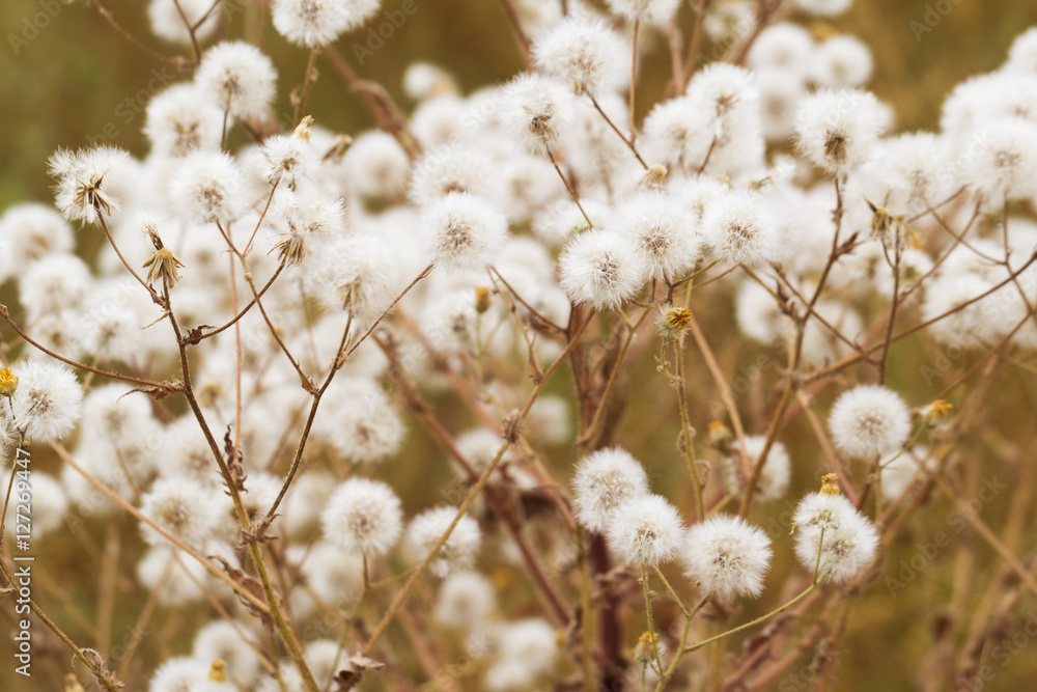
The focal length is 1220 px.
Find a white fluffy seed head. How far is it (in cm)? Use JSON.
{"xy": [583, 55], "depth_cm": 29.2}
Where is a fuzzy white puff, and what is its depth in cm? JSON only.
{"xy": [355, 277], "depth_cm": 26.1}
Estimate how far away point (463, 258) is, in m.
0.27
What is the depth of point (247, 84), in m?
0.30
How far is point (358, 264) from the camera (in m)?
0.26
